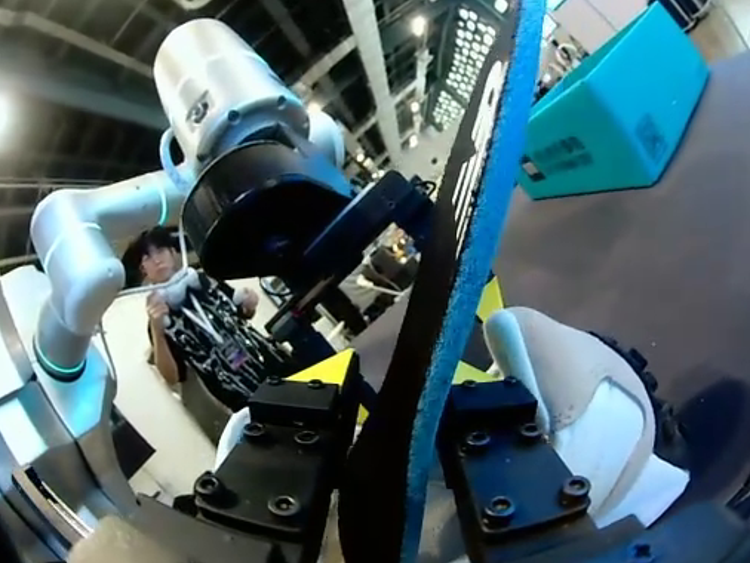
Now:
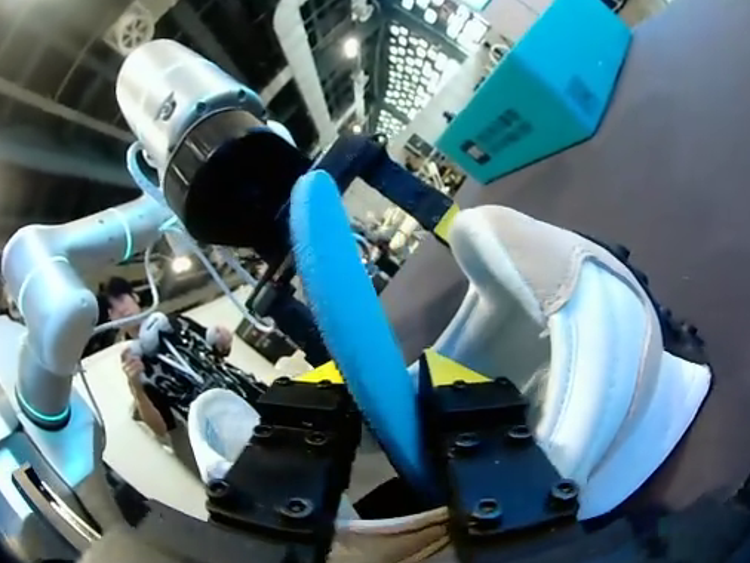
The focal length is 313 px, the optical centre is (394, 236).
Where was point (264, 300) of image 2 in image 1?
[284, 327]
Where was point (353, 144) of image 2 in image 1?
[397, 188]
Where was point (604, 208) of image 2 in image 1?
[648, 279]
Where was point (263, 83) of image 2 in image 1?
[324, 50]
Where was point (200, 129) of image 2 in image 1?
[225, 165]
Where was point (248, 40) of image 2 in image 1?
[314, 6]
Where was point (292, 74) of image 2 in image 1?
[356, 44]
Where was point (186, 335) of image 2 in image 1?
[213, 294]
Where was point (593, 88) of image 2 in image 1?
[663, 130]
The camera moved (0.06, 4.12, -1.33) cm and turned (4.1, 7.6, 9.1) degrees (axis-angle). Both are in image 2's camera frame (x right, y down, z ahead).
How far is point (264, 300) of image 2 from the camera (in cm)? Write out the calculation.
Match in image 1: (284, 327)
Lens distortion: too large to triangulate
Estimated depth ≈ 18.2 cm
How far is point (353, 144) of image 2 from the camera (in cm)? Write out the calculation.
Match in image 1: (397, 188)
Lens distortion: small
With the camera's turn undone = (397, 188) rotated by (-4.1, -7.6, -9.1) degrees = (350, 214)
Shift in y = 214 − 144 = 70 px
Pixels from centre = 214 − 236 = -22 px
Depth = (focal length × move down − pixels from centre × move ahead) / shift = (313 × 4.12 − (-22) × (-1.33)) / 70 = (1289.56 − 29.26) / 70 = 1260.3 / 70 = 18.0 cm
